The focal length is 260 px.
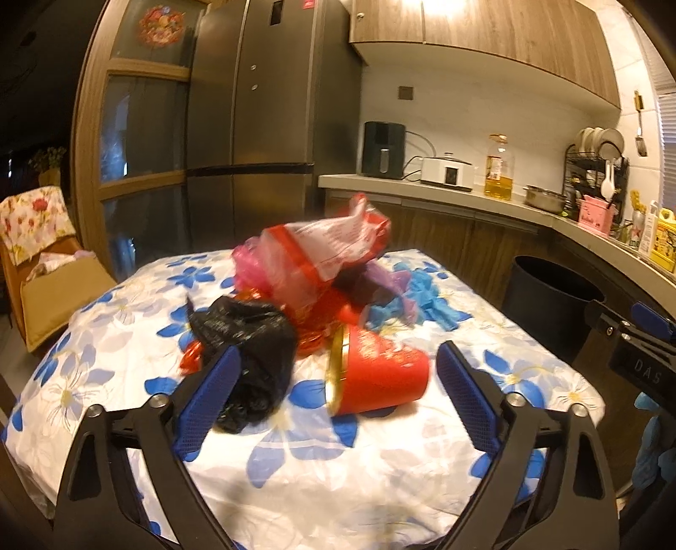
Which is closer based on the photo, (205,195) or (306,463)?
(306,463)

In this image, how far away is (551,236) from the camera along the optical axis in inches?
30.58

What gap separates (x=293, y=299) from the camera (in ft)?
0.879

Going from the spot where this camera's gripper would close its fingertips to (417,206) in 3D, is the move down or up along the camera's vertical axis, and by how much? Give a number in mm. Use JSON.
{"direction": "up", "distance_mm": 306}

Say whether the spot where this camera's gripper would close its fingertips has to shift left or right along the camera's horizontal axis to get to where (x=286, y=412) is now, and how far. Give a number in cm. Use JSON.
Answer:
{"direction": "left", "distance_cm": 4.7}

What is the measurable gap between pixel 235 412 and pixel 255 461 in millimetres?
47

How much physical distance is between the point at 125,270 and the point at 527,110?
234.5cm

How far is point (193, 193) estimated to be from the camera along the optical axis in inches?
45.22

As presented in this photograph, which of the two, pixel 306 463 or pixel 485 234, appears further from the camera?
pixel 485 234

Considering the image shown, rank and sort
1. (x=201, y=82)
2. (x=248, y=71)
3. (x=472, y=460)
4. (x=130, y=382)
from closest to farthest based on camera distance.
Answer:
1. (x=472, y=460)
2. (x=130, y=382)
3. (x=248, y=71)
4. (x=201, y=82)

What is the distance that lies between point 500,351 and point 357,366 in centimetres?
22.9

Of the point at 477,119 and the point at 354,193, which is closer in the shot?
the point at 354,193

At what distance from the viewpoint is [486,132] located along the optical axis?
1.159 m

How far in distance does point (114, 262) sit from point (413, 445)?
129.7cm

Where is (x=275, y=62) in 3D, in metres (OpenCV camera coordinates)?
(-0.248, -0.868, 0.774)

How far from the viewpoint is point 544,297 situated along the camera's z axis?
32.6cm

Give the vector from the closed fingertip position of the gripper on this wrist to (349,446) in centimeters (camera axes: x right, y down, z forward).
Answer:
(1.1, 11.4, 6.3)

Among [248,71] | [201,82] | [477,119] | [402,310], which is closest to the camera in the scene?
[402,310]

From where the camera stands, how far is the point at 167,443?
0.162 feet

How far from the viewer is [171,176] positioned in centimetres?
111.5

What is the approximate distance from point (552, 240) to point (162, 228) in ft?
5.964

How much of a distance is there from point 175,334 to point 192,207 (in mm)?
1097

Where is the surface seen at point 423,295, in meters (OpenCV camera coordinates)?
(0.136, 0.029, 0.394)

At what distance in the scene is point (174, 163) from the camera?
1133 millimetres

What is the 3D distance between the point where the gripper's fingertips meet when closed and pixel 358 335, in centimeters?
9.6

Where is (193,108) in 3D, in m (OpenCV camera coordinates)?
(-0.728, -0.856, 0.976)

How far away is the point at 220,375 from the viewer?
0.304ft
